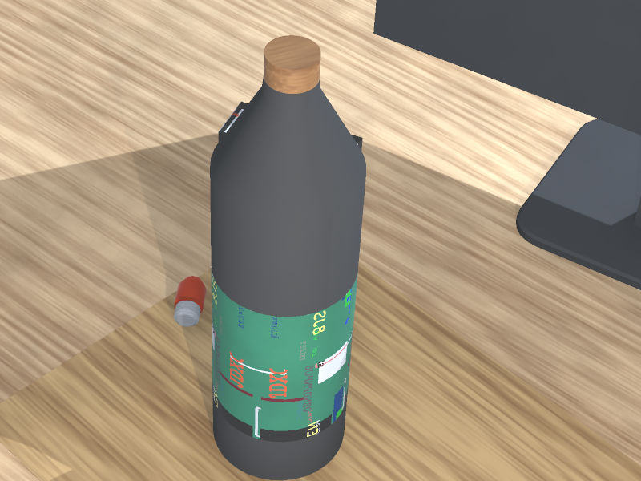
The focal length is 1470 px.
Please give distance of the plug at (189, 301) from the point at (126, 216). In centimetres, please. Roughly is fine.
12 cm
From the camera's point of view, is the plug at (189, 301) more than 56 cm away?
yes
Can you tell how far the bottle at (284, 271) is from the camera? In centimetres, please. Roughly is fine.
82 cm
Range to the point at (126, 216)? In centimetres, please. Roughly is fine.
113 cm
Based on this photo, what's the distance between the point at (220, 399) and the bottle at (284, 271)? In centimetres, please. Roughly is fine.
14 cm
